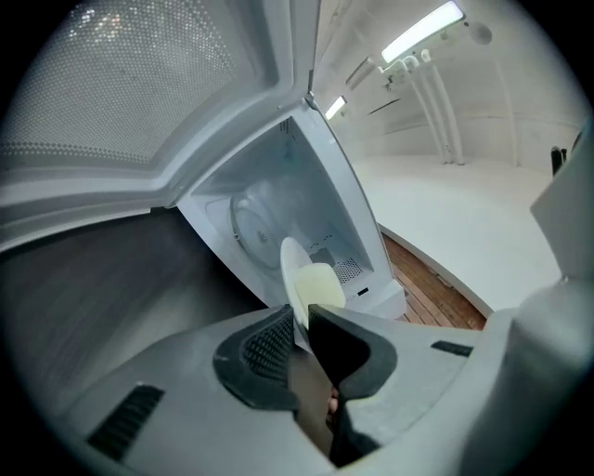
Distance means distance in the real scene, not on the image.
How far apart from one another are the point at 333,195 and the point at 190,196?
214 mm

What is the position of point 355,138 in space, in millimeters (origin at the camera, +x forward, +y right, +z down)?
(3246, 1573, -2632)

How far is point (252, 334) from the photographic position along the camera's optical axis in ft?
0.204

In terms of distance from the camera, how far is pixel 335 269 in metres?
0.306

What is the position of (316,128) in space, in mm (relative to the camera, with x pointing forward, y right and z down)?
(151, 23, -134)

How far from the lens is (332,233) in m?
0.456

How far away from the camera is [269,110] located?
0.121 metres

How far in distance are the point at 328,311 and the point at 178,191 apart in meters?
0.220

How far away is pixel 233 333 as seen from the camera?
2.38 inches

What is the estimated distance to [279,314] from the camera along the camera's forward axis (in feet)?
0.302

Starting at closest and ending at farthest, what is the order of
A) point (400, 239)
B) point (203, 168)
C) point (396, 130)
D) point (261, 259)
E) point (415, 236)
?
point (203, 168) < point (261, 259) < point (415, 236) < point (400, 239) < point (396, 130)

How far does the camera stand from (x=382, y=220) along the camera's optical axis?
45.15 inches

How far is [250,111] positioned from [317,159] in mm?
99

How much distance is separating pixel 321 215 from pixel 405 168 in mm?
2090

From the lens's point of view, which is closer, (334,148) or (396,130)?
(334,148)

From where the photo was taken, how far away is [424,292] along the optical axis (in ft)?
2.075

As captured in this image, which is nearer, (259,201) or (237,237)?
(237,237)

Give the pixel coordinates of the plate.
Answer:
[293, 278]
